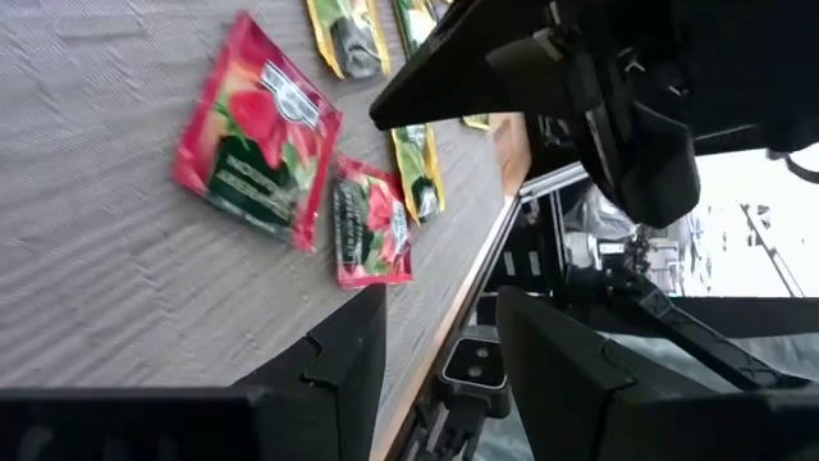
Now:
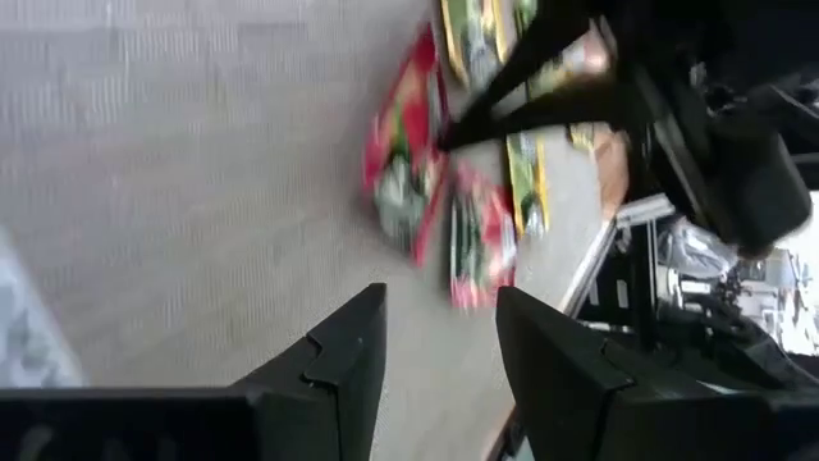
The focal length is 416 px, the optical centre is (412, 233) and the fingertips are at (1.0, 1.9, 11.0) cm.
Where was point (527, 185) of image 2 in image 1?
[418, 169]
